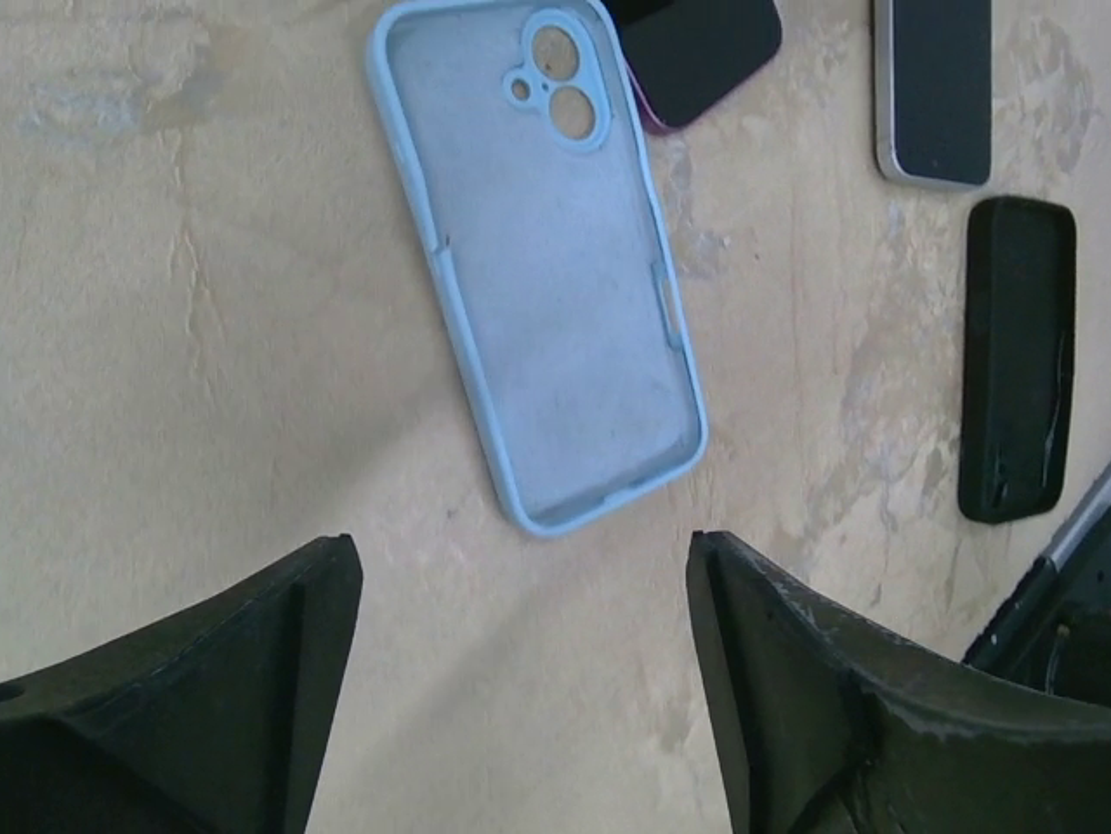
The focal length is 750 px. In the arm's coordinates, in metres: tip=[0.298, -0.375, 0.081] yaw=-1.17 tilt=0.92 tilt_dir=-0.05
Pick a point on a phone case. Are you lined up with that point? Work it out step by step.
Phone case: pixel (535, 209)
Going straight down, the gripper lands at: (408, 504)
Gap right in the image ≈ 0.037 m
Gap up in the image ≈ 0.085 m
Image right, in the arm's axes = (cos(yaw), sin(yaw)) = (cos(-1.17), sin(-1.17)) = (0.390, -0.921)
Image up, in the arm's axes = (-sin(yaw), cos(yaw)) = (0.921, 0.390)
Move = gap right * image right + gap up * image up = 0.037 * (0.390, -0.921) + 0.085 * (0.921, 0.390) = (0.093, -0.001) m
Goal = tip + move = (0.298, -0.375) + (0.093, -0.001) = (0.391, -0.376) m
Distance to move = sqrt(0.093^2 + (-0.001)^2) = 0.093 m
Lined up (within 0.02 m)? 0.093 >= 0.02, so no
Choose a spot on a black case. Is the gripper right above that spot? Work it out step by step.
Black case: pixel (1021, 230)
Going straight down, the gripper lands at: (408, 504)
Gap right in the image ≈ 0.287 m
Gap up in the image ≈ 0.109 m
Image right, in the arm's axes = (cos(yaw), sin(yaw)) = (cos(-1.17), sin(-1.17)) = (0.390, -0.921)
Image up, in the arm's axes = (-sin(yaw), cos(yaw)) = (0.921, 0.390)
Move = gap right * image right + gap up * image up = 0.287 * (0.390, -0.921) + 0.109 * (0.921, 0.390) = (0.212, -0.222) m
Goal = tip + move = (0.298, -0.375) + (0.212, -0.222) = (0.510, -0.597) m
Distance to move = sqrt(0.212^2 + (-0.222)^2) = 0.307 m
Lined up (within 0.02 m)? 0.307 >= 0.02, so no
